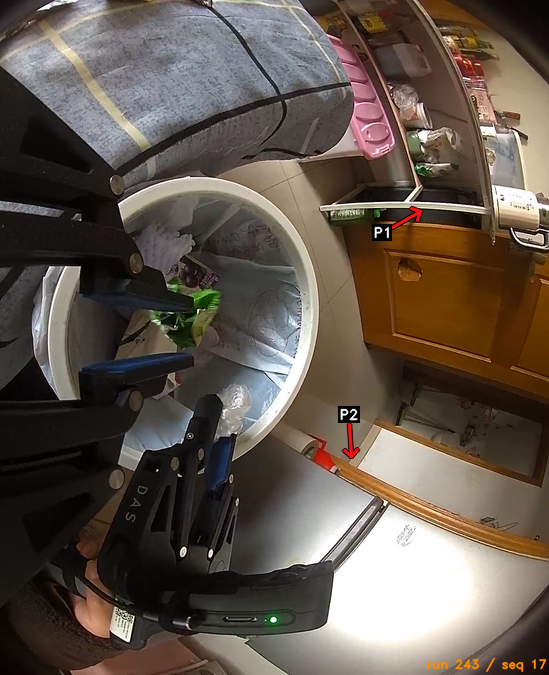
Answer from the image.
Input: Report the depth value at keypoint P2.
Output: Approximately 206.6cm
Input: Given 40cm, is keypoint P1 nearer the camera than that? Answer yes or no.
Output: No
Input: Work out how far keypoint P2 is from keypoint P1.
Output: Approximately 204.3cm
